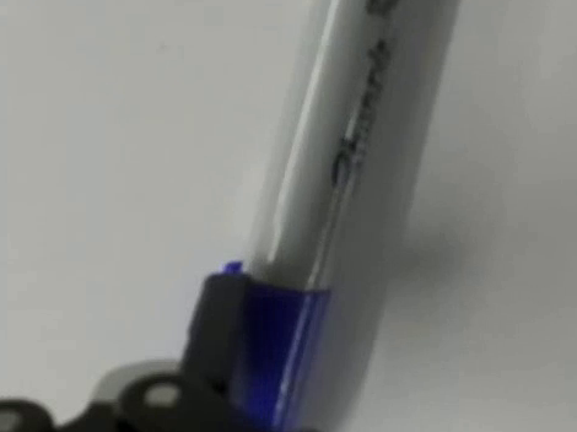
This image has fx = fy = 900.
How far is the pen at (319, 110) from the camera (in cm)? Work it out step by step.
Actual span ≈ 1.6 cm
Opposite edges: (288, 102), (375, 125)
Span in pixels = sqrt((375 - 288)^2 + (125 - 102)^2) = 90 px
Distance from the camera = focal length * actual span / span in pixels = 900 * 1.6 / 90 = 16.0 cm
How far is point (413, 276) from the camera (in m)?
0.188
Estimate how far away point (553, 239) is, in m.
0.192
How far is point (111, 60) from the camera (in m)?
0.166
